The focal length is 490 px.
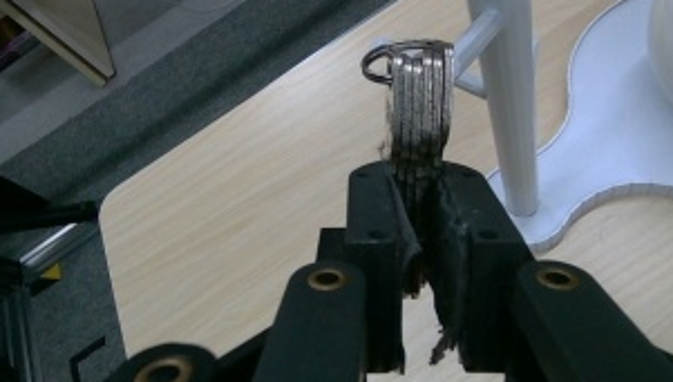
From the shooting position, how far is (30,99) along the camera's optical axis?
178.6cm

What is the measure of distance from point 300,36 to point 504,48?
134.9 cm

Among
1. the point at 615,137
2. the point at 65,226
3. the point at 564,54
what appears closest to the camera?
the point at 615,137

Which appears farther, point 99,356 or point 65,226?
point 65,226

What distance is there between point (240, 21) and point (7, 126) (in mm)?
913

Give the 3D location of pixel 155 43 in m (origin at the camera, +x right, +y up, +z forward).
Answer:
(-0.609, 0.501, 1.668)

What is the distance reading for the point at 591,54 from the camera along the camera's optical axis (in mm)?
324

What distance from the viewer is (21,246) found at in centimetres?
143.3

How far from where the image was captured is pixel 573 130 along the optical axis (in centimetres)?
30.6

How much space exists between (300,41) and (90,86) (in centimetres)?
77.9

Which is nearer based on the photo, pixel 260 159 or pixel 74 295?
pixel 260 159

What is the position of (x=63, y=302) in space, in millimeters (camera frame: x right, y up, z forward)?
(-699, -286, 1316)

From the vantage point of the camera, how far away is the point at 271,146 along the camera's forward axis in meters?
0.411

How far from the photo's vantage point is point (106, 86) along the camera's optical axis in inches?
65.38

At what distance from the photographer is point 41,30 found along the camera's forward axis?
1.470m

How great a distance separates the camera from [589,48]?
327mm

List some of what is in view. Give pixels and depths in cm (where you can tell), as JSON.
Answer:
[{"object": "ring", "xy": [414, 90]}, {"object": "white post", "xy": [504, 34], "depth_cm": 15.4}]

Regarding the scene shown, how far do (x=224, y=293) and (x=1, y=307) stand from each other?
1.295 m
